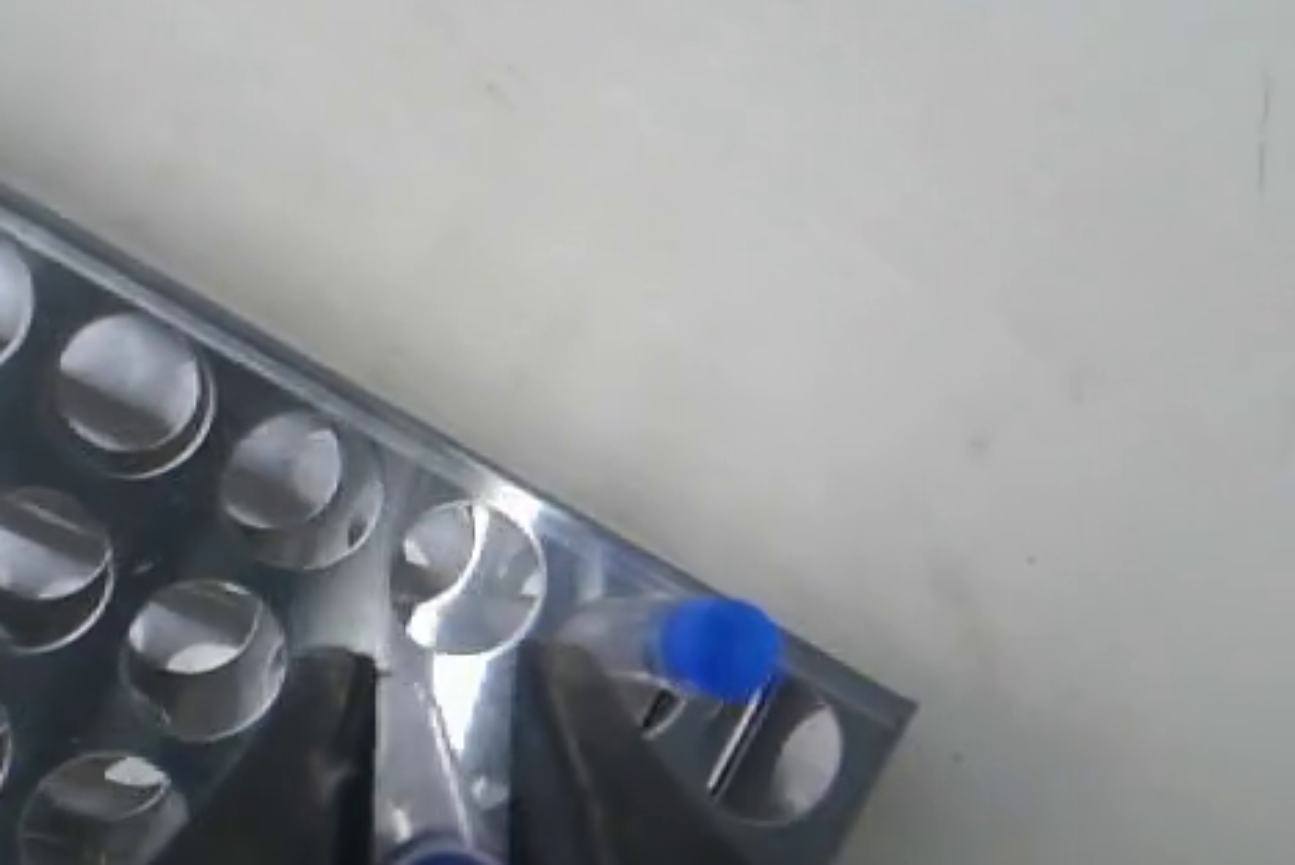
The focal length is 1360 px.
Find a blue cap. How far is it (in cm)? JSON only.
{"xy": [719, 648], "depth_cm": 15.7}
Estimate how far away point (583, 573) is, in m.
0.187
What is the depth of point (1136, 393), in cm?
29.7
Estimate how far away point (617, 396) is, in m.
0.274
